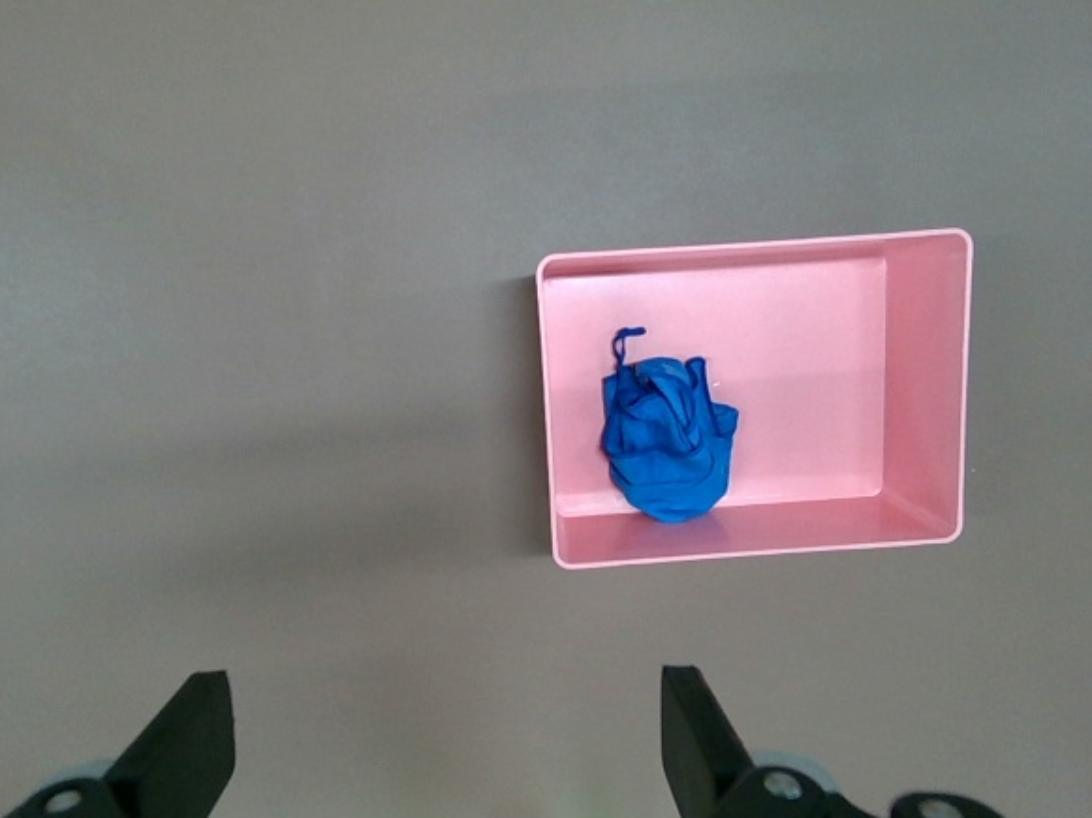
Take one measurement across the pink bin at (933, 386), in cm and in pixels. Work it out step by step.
True size ≈ 33.2 cm
Opposite edges: (545, 413), (967, 386)
Size in pixels = √((967 − 545)² + (413 − 386)²) = 423 px
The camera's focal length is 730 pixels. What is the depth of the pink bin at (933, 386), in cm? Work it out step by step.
Distance from the camera = focal length × true size ÷ size in pixels = 730 × 33.2 ÷ 423 = 57.3 cm
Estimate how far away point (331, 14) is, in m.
0.589
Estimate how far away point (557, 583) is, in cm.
67.1
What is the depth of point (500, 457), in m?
0.651
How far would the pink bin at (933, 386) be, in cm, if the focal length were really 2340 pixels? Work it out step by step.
Distance from the camera = focal length × true size ÷ size in pixels = 2340 × 33.2 ÷ 423 = 183.7 cm
